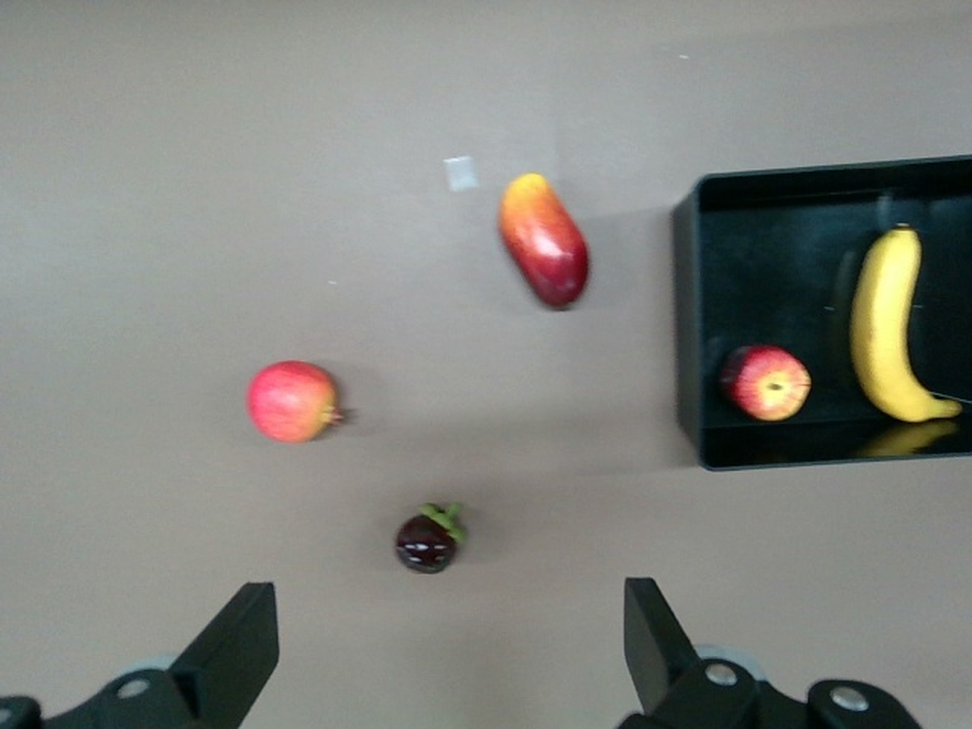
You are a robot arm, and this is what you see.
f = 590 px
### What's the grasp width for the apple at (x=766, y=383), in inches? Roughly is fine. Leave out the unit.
3

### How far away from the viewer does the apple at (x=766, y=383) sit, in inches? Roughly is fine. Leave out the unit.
20

